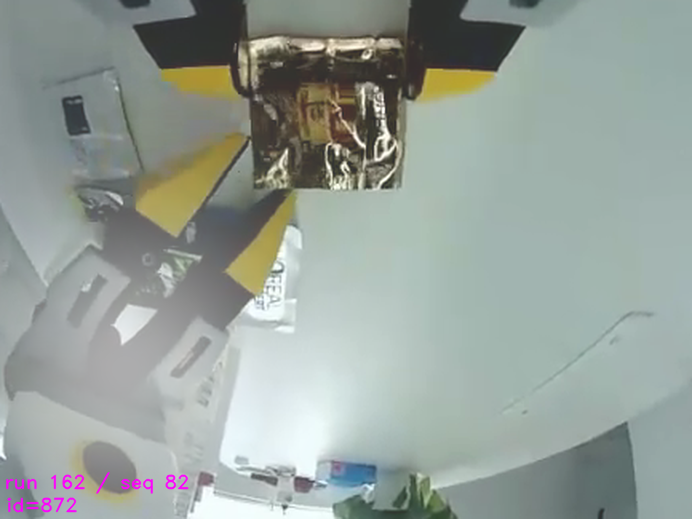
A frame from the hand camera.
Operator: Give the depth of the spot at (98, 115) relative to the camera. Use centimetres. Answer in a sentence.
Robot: The distance between the lens and the spot at (98, 115) is 13cm.
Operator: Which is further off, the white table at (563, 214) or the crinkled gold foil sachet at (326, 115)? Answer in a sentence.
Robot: Between the white table at (563, 214) and the crinkled gold foil sachet at (326, 115), the greater distance from the camera belongs to the white table.
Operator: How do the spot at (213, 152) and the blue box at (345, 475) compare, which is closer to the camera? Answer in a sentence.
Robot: In this photo, of the spot at (213, 152) and the blue box at (345, 475), the one closer to the camera is the spot at (213, 152).
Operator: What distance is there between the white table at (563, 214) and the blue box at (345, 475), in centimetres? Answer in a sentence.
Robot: The distance from the white table at (563, 214) to the blue box at (345, 475) is 81cm.
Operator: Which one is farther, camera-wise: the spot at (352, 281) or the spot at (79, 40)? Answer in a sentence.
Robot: Checking the spot at (352, 281) against the spot at (79, 40), the farther from the camera turns out to be the spot at (352, 281).
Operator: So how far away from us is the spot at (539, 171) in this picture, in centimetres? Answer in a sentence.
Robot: The spot at (539, 171) lies at roughly 14cm from the camera.
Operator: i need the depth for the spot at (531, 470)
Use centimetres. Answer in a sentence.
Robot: The spot at (531, 470) lies at roughly 204cm from the camera.
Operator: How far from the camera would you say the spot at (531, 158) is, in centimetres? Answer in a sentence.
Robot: Measured from the camera, the spot at (531, 158) is 14cm away.
